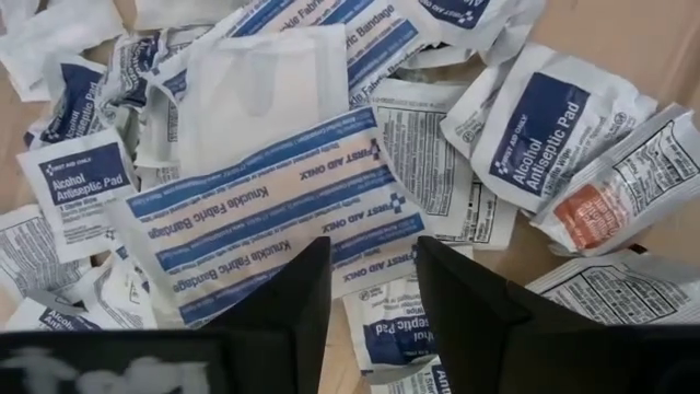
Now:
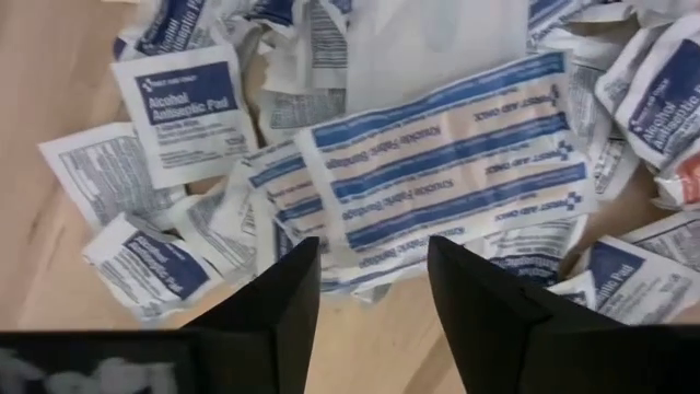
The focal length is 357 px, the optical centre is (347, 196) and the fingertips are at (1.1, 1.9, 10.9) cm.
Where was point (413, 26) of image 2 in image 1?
[235, 95]
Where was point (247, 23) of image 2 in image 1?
[120, 108]
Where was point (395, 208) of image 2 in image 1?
[232, 276]
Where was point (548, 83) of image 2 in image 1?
[366, 138]
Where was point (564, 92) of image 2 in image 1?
[382, 145]
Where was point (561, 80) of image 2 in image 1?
[377, 134]
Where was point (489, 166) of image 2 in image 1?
[325, 224]
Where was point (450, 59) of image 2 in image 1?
[269, 123]
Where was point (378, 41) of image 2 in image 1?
[206, 112]
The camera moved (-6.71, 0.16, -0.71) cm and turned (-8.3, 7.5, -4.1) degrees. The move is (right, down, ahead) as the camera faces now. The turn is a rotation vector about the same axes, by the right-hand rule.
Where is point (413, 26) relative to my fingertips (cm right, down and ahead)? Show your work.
Same point in image 1: (235, 95)
Lens distortion: small
With the camera's turn undone = (235, 95) rotated by (8.3, -7.5, 4.1) degrees = (183, 19)
Shift in x = 183 - 413 = -230 px
Pixels from centre = 183 - 347 = -164 px
Depth = (focal length * move right - pixels from centre * move ahead) / shift = (357 * (-6.71) - (-164) * (-0.71)) / (-230) = (-2395.47 - 116.44) / (-230) = -2511.91 / (-230) = 10.9 cm
Right of the camera = (x - centre x) * depth / focal length = (413 - 347) * 10.9 / 357 = 2.0 cm
Down from the camera = (y - centre y) * depth / focal length = (26 - 196) * 10.9 / 357 = -5.2 cm
From the fingertips = (right, down, depth) - fingertips = (2.0, -5.2, 10.9) - (1.1, 1.9, 10.9) = (0.9, -7.1, 0.0) cm
Between the fingers? no
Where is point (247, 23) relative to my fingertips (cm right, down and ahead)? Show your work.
Same point in image 1: (120, 108)
Lens distortion: small
With the camera's turn undone = (120, 108) rotated by (8.3, -7.5, 4.1) degrees = (43, 17)
Shift in x = 43 - 247 = -204 px
Pixels from centre = 43 - 347 = -304 px
Depth = (focal length * move right - pixels from centre * move ahead) / shift = (357 * (-6.71) - (-304) * (-0.71)) / (-204) = (-2395.47 - 215.84) / (-204) = -2611.31 / (-204) = 12.8 cm
Right of the camera = (x - centre x) * depth / focal length = (247 - 347) * 12.8 / 357 = -3.6 cm
Down from the camera = (y - centre y) * depth / focal length = (23 - 196) * 12.8 / 357 = -6.2 cm
From the fingertips = (right, down, depth) - fingertips = (-3.6, -6.2, 12.8) - (1.1, 1.9, 10.9) = (-4.7, -8.1, 1.9) cm
Between the fingers? no
